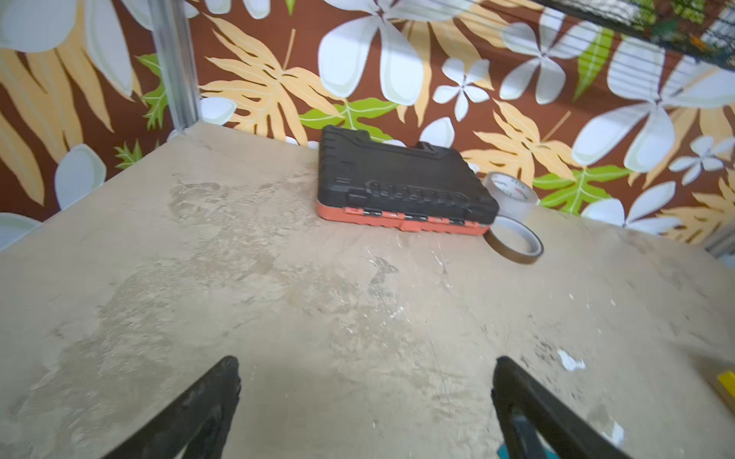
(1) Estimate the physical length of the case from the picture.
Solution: Around 25.4 cm, longest side.
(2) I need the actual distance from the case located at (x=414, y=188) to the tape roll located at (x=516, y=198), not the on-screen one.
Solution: ~25.6 cm
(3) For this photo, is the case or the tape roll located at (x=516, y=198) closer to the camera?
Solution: Going with the case.
